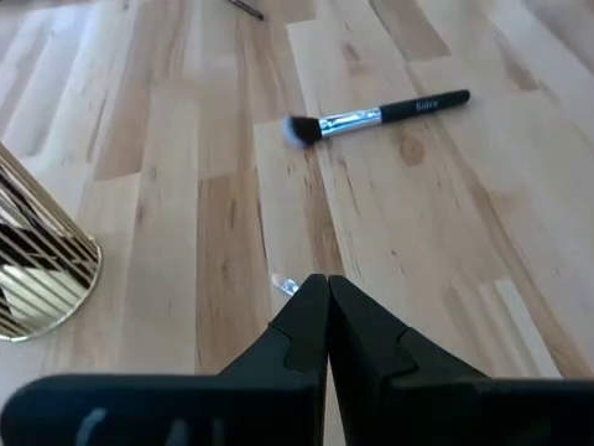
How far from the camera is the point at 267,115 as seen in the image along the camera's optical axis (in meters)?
0.321

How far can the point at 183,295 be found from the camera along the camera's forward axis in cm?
23.2

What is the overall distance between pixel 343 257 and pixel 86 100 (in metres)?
0.289

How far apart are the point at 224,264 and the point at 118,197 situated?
105 mm

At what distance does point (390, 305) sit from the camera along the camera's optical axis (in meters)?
0.214

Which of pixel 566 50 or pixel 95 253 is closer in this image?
pixel 95 253

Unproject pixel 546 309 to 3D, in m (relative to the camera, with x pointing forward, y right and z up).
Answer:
(0.202, 0.127, -0.044)

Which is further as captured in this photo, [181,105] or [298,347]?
[181,105]

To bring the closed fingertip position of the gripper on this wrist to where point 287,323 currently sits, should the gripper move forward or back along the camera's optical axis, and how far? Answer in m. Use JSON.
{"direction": "back", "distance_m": 0.035}

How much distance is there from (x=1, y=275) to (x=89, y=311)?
0.064 m

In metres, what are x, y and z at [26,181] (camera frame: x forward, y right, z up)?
(0.210, -0.142, 0.022)

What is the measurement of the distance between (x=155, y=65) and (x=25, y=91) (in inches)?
5.15

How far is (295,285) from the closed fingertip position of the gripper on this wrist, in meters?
0.119

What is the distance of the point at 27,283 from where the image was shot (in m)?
0.233

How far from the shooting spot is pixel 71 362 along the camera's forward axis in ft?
0.708

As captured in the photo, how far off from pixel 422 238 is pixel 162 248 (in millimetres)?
161

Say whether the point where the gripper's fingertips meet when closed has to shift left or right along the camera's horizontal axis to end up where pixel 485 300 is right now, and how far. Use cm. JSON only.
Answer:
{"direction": "right", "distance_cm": 8.9}

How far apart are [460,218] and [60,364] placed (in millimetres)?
243

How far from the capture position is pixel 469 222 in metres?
0.239

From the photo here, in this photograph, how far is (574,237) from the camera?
0.224 m

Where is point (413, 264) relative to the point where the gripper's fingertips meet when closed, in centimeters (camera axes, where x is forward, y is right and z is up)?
(11.7, 5.6, -0.3)

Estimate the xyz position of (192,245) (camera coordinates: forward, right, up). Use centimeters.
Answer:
(25.3, -6.6, -1.4)

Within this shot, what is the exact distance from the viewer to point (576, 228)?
227 mm

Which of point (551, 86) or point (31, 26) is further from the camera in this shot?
point (31, 26)

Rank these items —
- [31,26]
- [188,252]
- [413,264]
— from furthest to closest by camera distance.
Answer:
[31,26]
[188,252]
[413,264]

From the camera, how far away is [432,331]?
0.664 ft

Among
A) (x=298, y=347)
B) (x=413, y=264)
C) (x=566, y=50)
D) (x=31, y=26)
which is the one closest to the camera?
(x=298, y=347)
